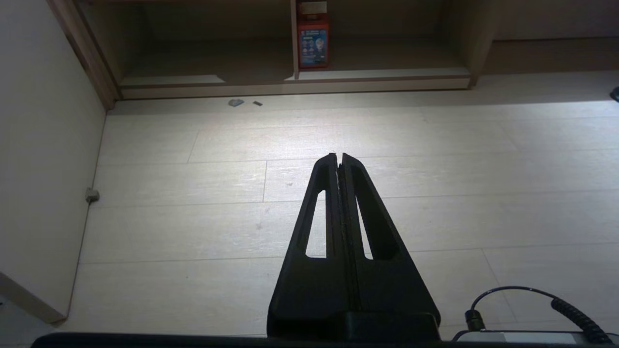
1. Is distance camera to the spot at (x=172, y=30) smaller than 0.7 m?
No
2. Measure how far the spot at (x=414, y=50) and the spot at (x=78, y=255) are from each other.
Around 1.61 m
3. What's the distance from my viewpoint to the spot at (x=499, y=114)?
Around 1.31 m
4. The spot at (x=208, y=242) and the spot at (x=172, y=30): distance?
Around 1.31 m
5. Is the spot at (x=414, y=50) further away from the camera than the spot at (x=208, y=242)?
Yes
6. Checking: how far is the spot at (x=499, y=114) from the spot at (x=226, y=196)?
Around 1.15 m
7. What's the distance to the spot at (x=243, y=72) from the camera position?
Around 1.44 m
